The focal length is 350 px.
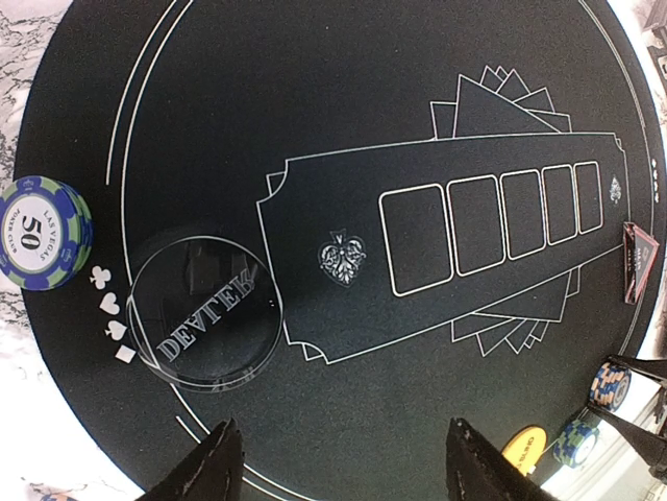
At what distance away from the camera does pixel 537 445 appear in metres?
0.206

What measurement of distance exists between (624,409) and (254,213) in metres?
0.414

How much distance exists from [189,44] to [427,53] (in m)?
0.107

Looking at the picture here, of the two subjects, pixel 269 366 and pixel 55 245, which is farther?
pixel 269 366

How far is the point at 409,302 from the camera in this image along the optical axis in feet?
0.515

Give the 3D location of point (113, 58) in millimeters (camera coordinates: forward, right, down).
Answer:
(104, -90, -78)

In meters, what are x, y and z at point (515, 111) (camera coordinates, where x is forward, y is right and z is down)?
(0.165, 0.096, -0.080)

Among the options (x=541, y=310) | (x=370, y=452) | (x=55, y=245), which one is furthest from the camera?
(x=541, y=310)

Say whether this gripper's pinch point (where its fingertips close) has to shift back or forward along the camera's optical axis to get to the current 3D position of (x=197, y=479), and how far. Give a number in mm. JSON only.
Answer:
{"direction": "back", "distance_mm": 30}

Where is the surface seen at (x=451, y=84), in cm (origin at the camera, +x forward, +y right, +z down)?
(15.1, 5.4, -8.4)

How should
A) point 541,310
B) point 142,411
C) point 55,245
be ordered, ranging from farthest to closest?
point 541,310 → point 142,411 → point 55,245

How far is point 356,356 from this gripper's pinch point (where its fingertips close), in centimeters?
6.1

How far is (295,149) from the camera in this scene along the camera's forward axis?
13.3 centimetres

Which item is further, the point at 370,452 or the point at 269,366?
the point at 370,452

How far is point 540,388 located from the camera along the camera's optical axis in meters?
0.200

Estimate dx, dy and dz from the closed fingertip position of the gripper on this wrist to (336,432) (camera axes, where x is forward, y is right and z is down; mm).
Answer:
(62, -3, 31)

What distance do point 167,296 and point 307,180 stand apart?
0.233ft

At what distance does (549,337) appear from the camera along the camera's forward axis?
0.195m

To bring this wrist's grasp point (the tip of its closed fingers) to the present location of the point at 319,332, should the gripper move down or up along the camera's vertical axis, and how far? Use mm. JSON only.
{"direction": "up", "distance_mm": 22}

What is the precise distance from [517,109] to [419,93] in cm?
6.5

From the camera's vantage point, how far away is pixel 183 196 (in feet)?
0.399

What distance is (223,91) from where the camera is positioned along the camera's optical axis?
0.395ft

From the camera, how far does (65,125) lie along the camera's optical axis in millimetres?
102

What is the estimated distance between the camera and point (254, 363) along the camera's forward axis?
13.7 cm

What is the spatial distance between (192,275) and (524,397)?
0.208 metres

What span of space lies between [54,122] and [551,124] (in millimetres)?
253

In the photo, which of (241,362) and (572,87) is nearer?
(241,362)
